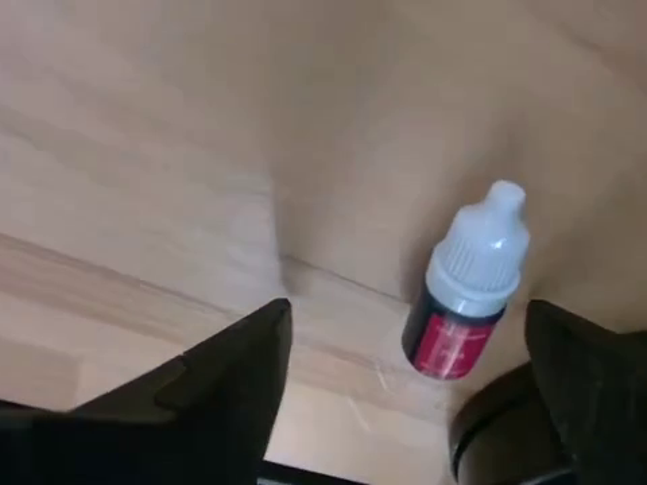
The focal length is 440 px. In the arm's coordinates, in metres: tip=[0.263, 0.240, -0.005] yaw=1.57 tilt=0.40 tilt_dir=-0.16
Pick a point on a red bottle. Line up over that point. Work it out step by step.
Red bottle: at (467, 299)
Where the gripper would land: (418, 313)
Gap right in the image ≈ 0.007 m
Gap up in the image ≈ 0.026 m
Image right, in the arm's axes = (cos(yaw), sin(yaw)) = (cos(1.57), sin(1.57)) = (0.001, 1.000)
Image up, in the arm's axes = (-sin(yaw), cos(yaw)) = (-1.000, 0.001)
Move = gap right · image right + gap up · image up = 0.007 · (0.001, 1.000) + 0.026 · (-1.000, 0.001) = (-0.026, 0.007) m
Target = tip + move = (0.263, 0.240) + (-0.026, 0.007) = (0.237, 0.247) m
Distance to move = √((-0.026)² + 0.007²) = 0.027 m
Lined up before moving (within 0.02 m)? 0.027 ≥ 0.02, so no
